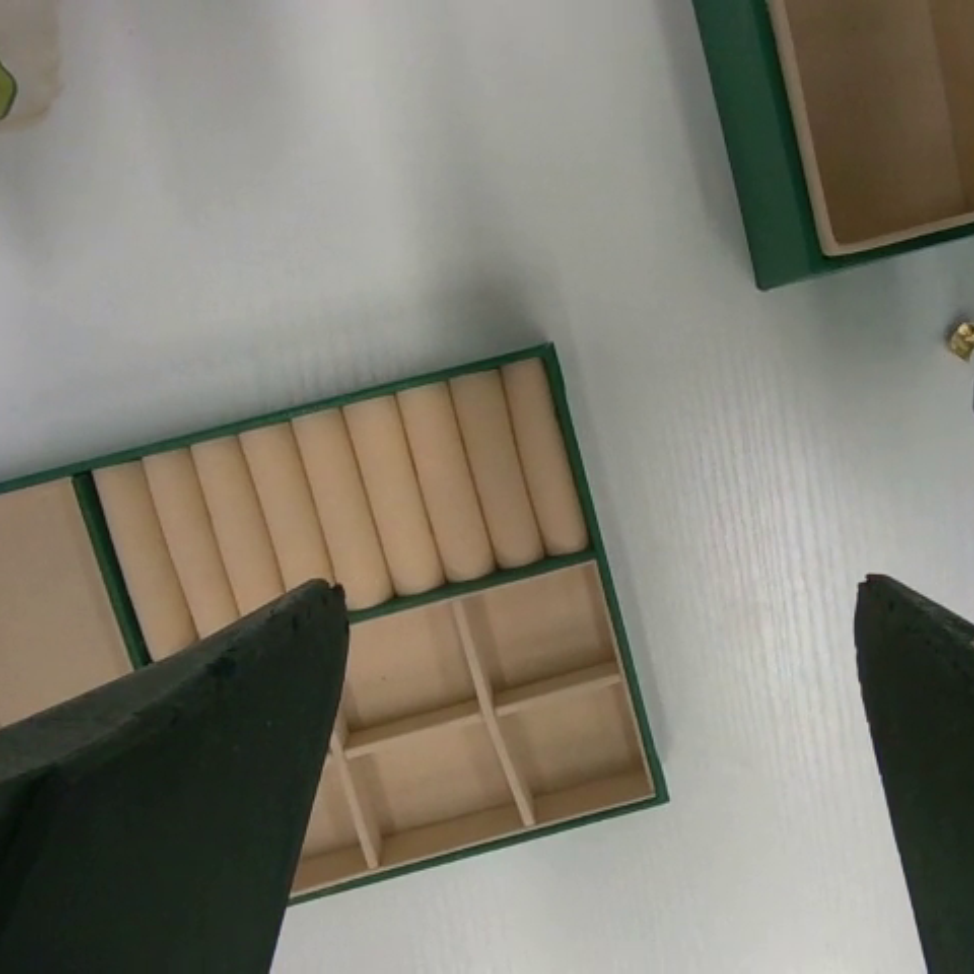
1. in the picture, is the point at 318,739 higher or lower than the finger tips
lower
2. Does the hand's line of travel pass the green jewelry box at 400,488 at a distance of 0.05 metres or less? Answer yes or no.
no
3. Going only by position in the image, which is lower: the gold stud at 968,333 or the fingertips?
the fingertips
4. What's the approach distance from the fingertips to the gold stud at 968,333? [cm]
14.8 centimetres
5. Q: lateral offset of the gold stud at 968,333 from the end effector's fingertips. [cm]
12.5 centimetres right
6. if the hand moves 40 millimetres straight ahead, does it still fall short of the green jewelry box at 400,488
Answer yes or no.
yes
